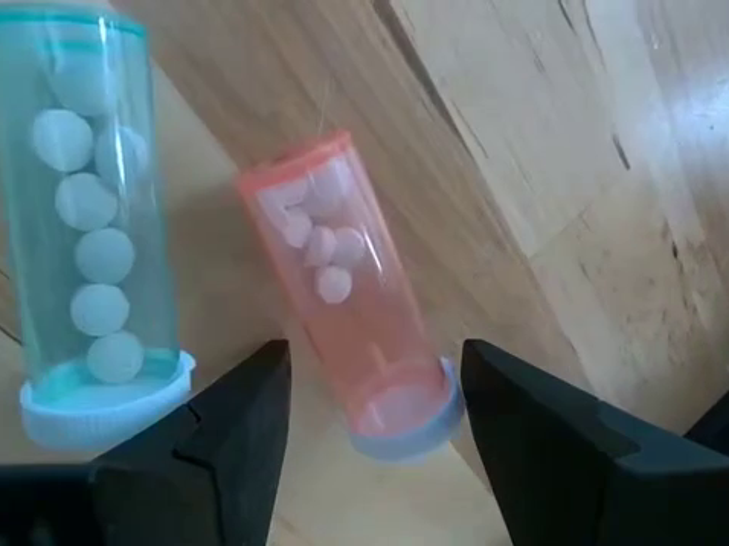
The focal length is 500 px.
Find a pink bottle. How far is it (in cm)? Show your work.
Position in the image: (350, 298)
Edges: (289, 154), (423, 450)
Span in the image = sqrt((423 - 289)**2 + (450 - 154)**2) = 325 px
Actual span ~ 6.4 cm
Distance = focal length * actual span / span in the image = 500 * 6.4 / 325 = 9.8 cm
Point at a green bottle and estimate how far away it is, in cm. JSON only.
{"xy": [83, 261], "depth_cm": 8.6}
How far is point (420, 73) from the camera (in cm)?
10.2
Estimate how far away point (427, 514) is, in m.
0.14
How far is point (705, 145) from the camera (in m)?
0.14
